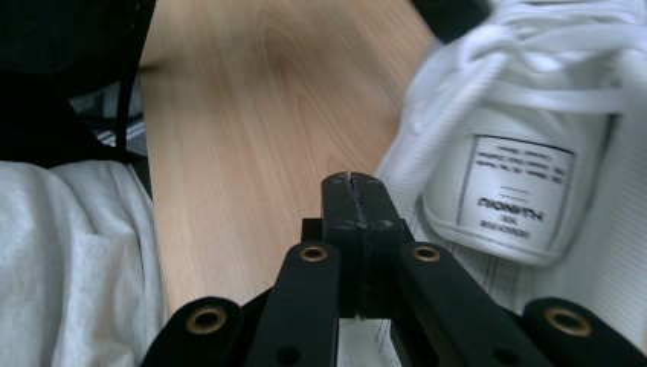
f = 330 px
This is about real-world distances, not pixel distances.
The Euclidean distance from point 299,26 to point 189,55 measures 0.104 meters.
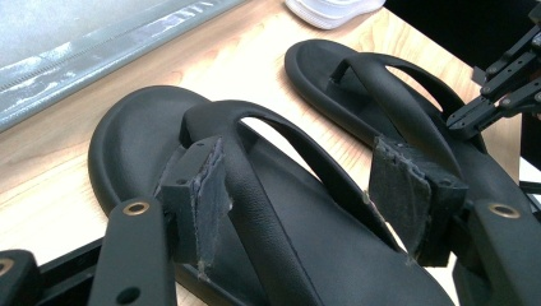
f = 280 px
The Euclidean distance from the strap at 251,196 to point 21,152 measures 0.155 meters.
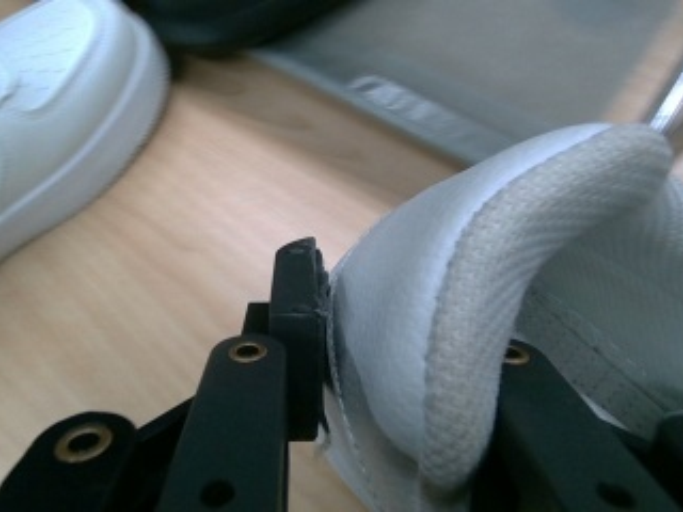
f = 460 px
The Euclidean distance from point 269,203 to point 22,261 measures 0.135 meters.
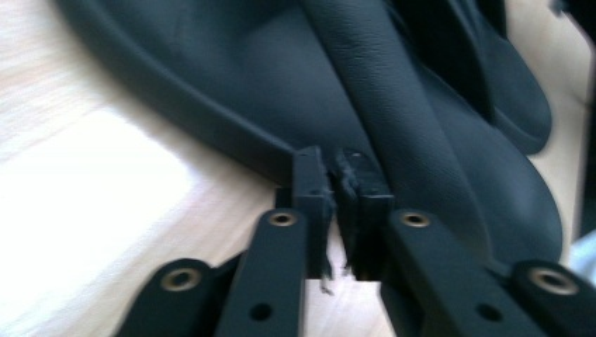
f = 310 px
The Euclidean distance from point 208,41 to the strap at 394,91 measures 0.068 meters.
